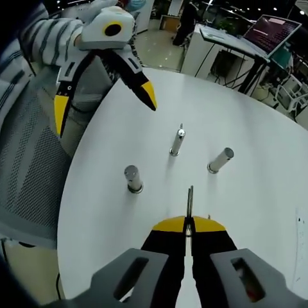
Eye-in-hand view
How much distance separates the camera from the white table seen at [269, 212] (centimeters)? About 20.2 cm
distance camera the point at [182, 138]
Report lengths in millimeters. About 212 mm
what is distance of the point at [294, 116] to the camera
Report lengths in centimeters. About 182.0 cm
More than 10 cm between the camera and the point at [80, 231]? Yes
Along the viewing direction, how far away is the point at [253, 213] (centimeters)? About 20.4 cm
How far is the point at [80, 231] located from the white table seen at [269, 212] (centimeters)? About 38.7 cm
